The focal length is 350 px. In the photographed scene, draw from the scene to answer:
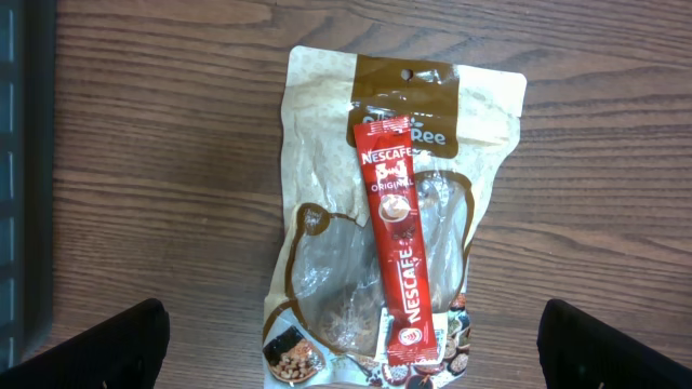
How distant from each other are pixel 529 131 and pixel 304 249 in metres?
0.174

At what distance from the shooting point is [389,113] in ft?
0.705

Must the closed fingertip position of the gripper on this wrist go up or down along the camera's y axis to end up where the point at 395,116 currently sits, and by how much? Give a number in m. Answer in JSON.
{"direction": "up", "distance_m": 0.082}

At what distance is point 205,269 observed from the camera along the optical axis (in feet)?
0.817

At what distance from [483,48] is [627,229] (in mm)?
171

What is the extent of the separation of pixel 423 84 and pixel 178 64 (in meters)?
0.159

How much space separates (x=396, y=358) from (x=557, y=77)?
0.713 feet

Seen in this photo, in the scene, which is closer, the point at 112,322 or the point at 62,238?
the point at 112,322

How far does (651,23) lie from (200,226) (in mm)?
336

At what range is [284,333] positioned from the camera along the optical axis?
231 millimetres

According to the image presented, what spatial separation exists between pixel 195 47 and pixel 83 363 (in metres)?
0.211

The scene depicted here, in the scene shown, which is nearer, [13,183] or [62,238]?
[13,183]

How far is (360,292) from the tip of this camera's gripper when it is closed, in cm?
13.6

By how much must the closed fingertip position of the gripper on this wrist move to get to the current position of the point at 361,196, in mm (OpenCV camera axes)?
(9, -33, 119)

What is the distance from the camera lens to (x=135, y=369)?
0.082 m

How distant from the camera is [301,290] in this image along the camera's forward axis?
0.756 feet

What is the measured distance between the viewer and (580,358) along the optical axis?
7.1 cm

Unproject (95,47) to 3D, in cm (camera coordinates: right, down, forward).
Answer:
(-16.2, -9.6, 22.4)

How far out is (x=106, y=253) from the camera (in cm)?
24.5

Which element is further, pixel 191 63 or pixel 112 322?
pixel 191 63

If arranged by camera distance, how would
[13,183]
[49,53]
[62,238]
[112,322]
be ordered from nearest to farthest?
1. [112,322]
2. [13,183]
3. [49,53]
4. [62,238]

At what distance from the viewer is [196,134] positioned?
23.4 cm

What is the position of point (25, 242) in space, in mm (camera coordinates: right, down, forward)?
(-198, 29, 213)

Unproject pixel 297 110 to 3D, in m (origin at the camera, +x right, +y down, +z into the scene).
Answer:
(-0.031, -0.053, 0.219)

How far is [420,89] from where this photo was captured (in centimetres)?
22.3

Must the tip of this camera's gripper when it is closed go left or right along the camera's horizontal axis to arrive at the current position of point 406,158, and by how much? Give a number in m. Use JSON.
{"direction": "right", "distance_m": 0.035}

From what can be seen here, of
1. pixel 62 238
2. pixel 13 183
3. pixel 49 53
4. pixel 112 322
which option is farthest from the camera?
pixel 62 238
